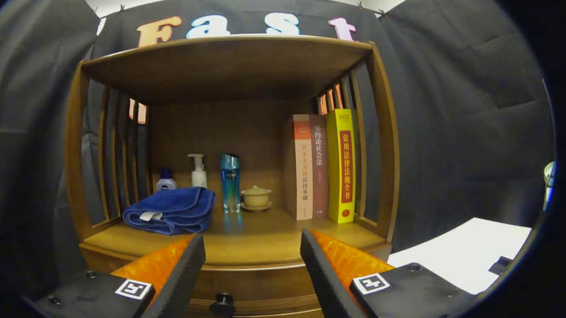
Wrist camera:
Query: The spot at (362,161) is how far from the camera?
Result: 44.6 centimeters.
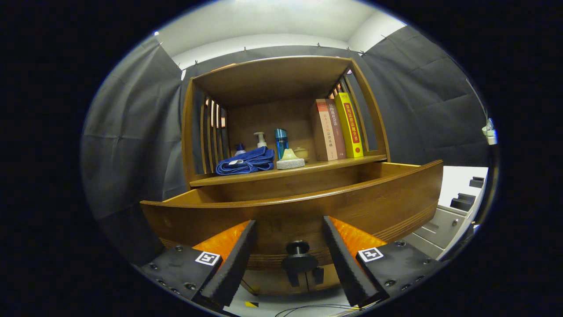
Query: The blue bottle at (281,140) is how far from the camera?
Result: 68.4 centimeters.
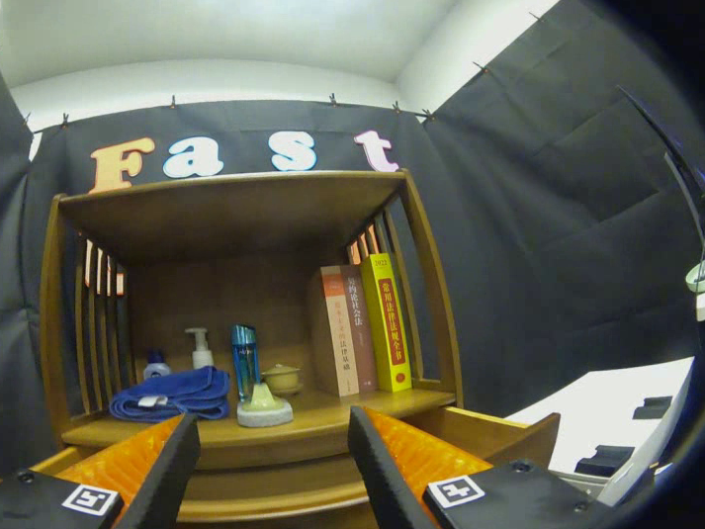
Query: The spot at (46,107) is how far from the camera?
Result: 90.9 centimeters.
